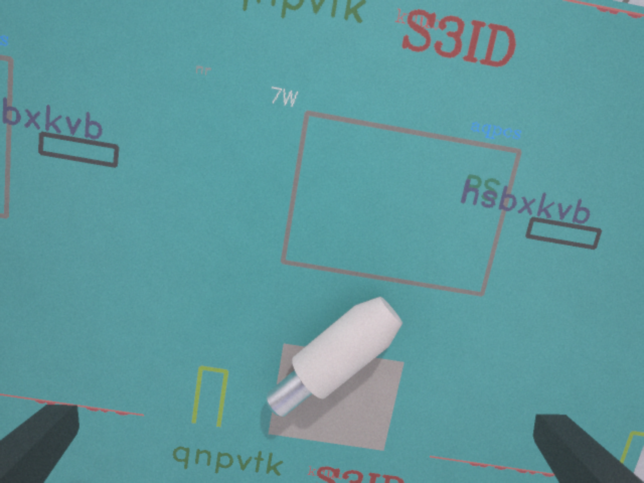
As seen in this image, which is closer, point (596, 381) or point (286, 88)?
point (286, 88)

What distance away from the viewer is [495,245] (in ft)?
0.456

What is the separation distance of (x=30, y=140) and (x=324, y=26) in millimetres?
83

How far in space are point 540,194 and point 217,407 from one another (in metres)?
0.113

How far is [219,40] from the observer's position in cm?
12.6

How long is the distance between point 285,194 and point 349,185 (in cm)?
1.8

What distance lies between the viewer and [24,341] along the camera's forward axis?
14.4cm

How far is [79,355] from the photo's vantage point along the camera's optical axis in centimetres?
14.5

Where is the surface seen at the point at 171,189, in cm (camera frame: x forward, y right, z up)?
(13.4, -4.1, 1.4)

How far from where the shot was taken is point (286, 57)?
127 millimetres

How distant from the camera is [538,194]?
0.446 feet

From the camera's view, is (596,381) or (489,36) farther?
(596,381)

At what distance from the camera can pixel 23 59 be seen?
0.413 ft

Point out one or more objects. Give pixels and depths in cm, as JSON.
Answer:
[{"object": "box", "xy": [313, 207], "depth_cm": 13.6}, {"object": "plug", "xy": [336, 354], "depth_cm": 13.1}]

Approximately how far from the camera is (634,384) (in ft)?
0.492

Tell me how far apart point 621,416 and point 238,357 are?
0.120m

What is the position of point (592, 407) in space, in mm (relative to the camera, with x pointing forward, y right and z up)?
(151, 84, -51)
